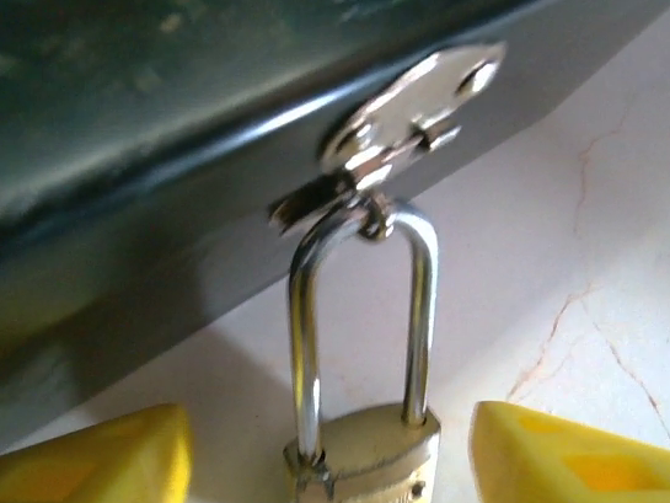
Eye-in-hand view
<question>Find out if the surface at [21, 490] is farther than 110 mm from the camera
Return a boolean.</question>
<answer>false</answer>
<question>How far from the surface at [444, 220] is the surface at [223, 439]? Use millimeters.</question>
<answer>around 80 mm</answer>
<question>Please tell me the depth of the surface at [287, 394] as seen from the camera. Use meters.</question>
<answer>around 0.111 m</answer>
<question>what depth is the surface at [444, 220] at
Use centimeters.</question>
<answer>around 13.6 cm</answer>
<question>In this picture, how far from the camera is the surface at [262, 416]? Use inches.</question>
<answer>around 4.2 in</answer>
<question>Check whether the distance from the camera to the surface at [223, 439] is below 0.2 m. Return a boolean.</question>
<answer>true</answer>
